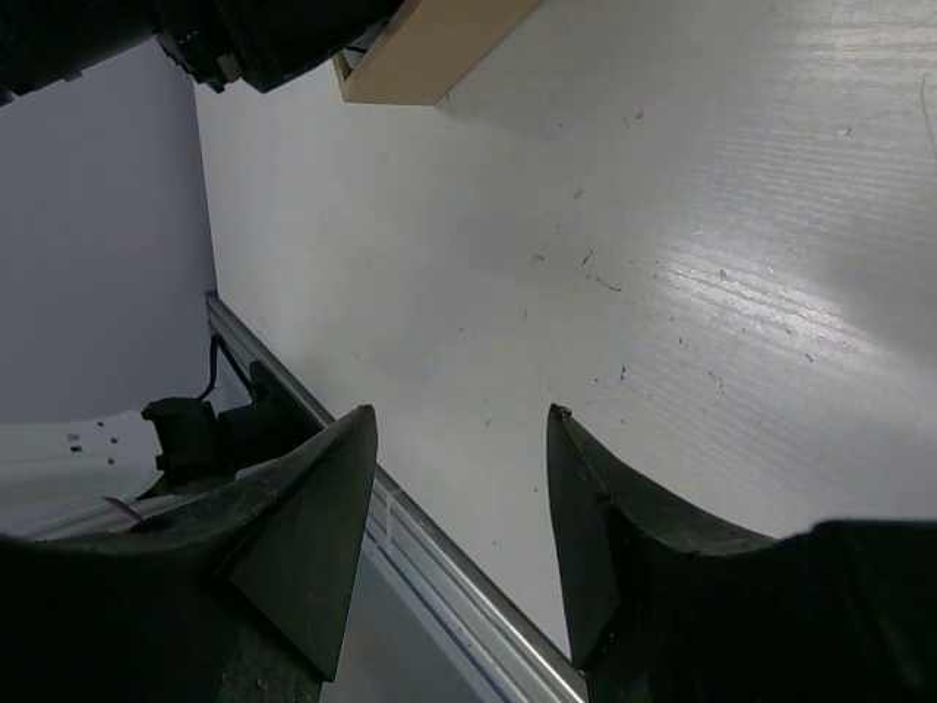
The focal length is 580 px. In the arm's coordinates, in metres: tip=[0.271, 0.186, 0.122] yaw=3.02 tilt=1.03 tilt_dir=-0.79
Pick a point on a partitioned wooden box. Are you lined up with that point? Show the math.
Partitioned wooden box: at (434, 40)
Spot straight below the gripper: (709, 340)
Gap right in the picture ≈ -0.122 m
Gap up in the picture ≈ 0.114 m
Picture right, in the arm's axes = (cos(yaw), sin(yaw)) = (cos(3.02), sin(3.02)) = (-0.993, 0.121)
Picture up, in the arm's axes = (-sin(yaw), cos(yaw)) = (-0.121, -0.993)
Move = gap right × picture right + gap up × picture up = -0.122 × (-0.993, 0.121) + 0.114 × (-0.121, -0.993) = (0.107, -0.128) m
Target = tip + move = (0.271, 0.186) + (0.107, -0.128) = (0.378, 0.058) m
Length of the move = √(0.107² + (-0.128)²) = 0.167 m
Lined up (within 0.02 m)? 0.167 ≥ 0.02, so no
